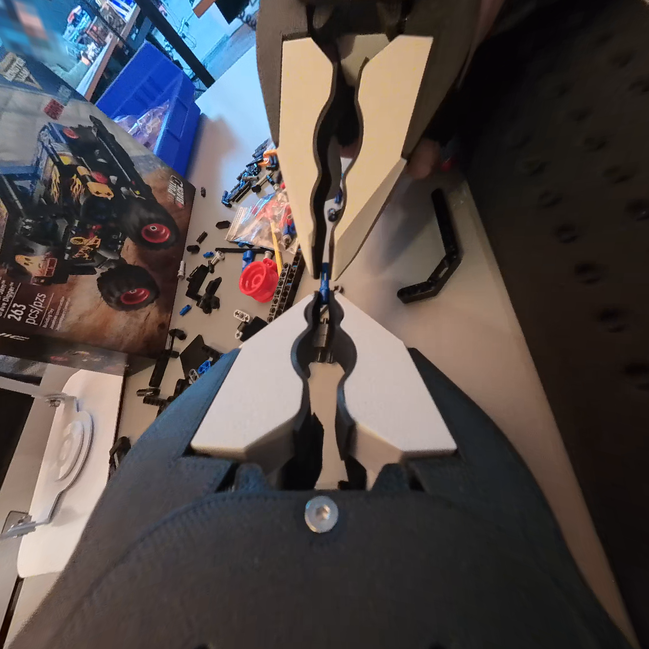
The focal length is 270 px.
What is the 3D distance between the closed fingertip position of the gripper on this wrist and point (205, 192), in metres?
0.320

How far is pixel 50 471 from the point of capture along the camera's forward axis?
32.4 cm

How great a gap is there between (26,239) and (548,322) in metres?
0.363

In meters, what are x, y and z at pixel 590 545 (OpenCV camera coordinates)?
(0.099, 0.083, 0.102)

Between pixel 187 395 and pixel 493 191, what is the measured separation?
0.179 meters

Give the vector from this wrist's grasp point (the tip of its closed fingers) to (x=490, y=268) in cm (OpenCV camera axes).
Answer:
(9.3, -1.6, 0.1)

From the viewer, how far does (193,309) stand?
0.975ft

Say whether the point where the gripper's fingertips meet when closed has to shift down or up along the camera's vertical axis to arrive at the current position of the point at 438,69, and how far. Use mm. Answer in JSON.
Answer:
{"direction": "up", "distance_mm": 82}

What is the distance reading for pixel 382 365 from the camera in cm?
8.7

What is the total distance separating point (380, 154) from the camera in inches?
4.63

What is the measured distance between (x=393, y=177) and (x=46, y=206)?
0.983 feet

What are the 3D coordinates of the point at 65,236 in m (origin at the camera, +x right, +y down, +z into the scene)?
(-0.233, -0.079, 0.245)

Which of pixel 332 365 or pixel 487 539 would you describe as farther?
pixel 332 365

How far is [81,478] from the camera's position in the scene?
293 mm

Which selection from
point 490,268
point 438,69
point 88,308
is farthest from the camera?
point 88,308

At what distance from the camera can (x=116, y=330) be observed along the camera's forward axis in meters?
0.263

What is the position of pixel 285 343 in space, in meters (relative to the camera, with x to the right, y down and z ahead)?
(-0.014, 0.007, 0.097)

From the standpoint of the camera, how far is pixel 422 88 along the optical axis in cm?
10.7

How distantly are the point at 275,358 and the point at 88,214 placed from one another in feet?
0.985

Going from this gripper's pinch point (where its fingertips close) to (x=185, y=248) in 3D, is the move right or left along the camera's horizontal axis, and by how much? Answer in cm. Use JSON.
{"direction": "left", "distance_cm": 18.1}

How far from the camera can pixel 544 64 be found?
0.508 ft

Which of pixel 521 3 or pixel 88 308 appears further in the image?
pixel 88 308

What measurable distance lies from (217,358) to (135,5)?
3.590 meters

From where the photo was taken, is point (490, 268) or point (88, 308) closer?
point (490, 268)

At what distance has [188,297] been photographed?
0.309 m

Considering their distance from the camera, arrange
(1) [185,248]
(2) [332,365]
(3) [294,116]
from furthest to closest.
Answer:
(1) [185,248] → (2) [332,365] → (3) [294,116]

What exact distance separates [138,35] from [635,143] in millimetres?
3607
